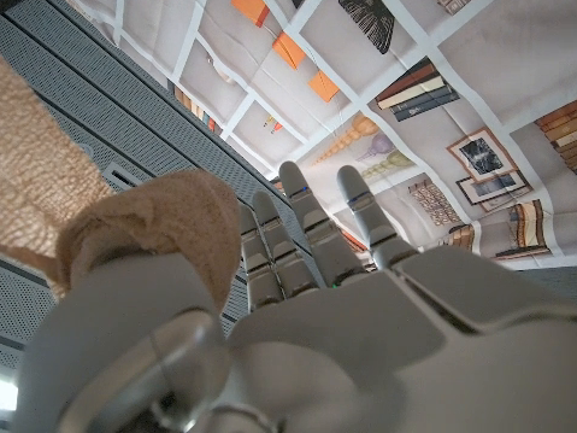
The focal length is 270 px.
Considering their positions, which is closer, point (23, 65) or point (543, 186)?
point (543, 186)

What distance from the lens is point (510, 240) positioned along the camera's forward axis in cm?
69.0

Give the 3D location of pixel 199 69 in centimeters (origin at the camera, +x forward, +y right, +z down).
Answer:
(62.2, -21.2, -31.7)

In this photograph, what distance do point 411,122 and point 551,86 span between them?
19.5cm

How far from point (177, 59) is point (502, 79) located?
0.64m

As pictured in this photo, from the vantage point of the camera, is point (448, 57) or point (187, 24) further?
point (187, 24)

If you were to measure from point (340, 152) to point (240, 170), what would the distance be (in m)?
1.04

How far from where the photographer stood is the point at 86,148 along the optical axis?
3.684 ft

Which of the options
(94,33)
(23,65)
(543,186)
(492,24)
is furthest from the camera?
(94,33)

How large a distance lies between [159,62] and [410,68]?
561 millimetres

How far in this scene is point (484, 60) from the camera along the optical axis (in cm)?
45.8

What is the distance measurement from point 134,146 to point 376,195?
3.787 ft

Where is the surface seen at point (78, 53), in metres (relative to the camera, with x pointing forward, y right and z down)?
(1.192, -0.984, -0.699)

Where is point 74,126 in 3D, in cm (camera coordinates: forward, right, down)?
(111.7, -94.9, -36.6)

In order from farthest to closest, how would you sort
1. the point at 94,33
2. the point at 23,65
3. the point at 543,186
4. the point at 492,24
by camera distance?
1. the point at 94,33
2. the point at 23,65
3. the point at 543,186
4. the point at 492,24

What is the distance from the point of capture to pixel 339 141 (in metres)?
0.65

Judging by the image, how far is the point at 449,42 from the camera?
45.2 centimetres

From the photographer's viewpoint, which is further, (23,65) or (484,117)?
(23,65)

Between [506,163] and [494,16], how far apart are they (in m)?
0.27

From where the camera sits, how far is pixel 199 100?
2.270 feet

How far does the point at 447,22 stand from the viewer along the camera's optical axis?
1.425 ft

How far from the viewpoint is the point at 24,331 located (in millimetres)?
878

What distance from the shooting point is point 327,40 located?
498mm
